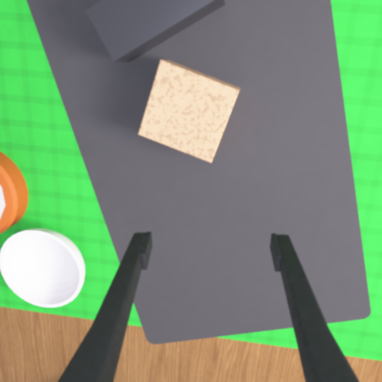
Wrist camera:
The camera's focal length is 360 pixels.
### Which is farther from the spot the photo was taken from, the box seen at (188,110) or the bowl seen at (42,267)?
bowl

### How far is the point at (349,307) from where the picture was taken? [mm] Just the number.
351

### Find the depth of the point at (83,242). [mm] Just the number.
374

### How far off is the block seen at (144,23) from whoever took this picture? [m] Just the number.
0.261

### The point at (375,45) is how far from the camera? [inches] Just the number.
10.8

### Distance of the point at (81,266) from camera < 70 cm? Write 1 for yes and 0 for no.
1

